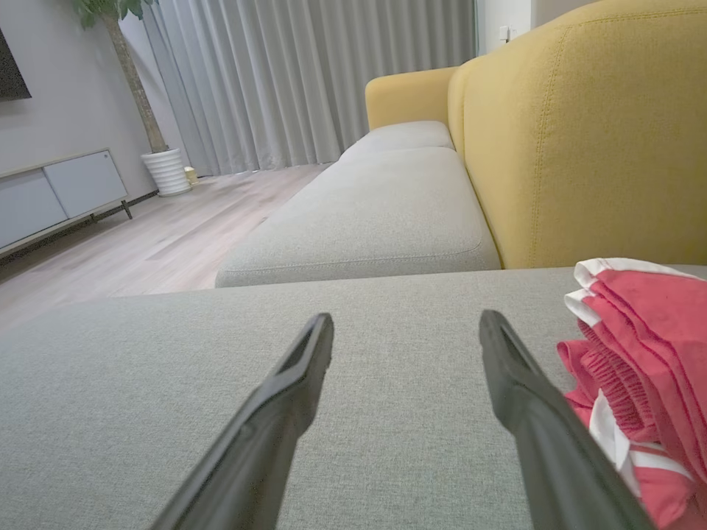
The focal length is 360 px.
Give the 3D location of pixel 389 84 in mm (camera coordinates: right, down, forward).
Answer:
(268, -1317, 2734)

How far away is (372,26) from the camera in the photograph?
338.9 centimetres

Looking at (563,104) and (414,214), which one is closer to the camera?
(563,104)

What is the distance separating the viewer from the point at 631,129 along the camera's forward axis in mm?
440

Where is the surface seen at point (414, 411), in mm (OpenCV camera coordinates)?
(45, 110, 261)

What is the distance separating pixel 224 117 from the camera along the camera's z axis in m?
3.98

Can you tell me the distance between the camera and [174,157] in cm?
347.9

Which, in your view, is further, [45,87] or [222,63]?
[222,63]

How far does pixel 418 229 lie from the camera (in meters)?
0.70

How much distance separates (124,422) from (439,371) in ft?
0.89

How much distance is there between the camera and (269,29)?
356.3cm

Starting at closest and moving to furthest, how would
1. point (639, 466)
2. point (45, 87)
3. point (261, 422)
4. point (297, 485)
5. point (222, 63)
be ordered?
point (261, 422), point (639, 466), point (297, 485), point (45, 87), point (222, 63)

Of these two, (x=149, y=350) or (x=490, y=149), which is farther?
(x=490, y=149)

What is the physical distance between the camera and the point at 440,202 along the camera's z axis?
81.4 centimetres

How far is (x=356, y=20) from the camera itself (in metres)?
3.39

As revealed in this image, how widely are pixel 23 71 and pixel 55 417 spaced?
324.6cm

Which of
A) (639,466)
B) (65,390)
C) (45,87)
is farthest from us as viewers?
(45,87)

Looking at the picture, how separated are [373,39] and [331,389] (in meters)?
3.80

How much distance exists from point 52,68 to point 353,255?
3.28 meters

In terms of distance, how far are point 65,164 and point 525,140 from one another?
280.0 centimetres

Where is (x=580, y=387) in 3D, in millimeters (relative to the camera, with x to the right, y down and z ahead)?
(168, 91, 242)

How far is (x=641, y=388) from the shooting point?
0.17 meters

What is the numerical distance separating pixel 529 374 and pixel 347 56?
396.6cm
